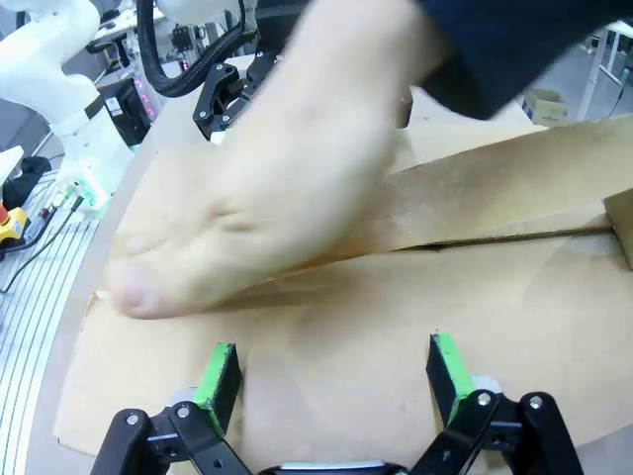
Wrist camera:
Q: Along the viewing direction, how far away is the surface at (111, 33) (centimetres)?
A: Roughly 173.1 cm.
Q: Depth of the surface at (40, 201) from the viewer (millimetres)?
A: Its depth is about 681 mm.
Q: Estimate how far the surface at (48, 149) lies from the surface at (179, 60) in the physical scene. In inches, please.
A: That's roughly 59.9 in.
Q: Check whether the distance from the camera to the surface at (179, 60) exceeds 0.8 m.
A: yes
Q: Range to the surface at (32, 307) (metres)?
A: Maybe 0.494 m.
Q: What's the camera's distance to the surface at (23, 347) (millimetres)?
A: I'd estimate 440 mm.
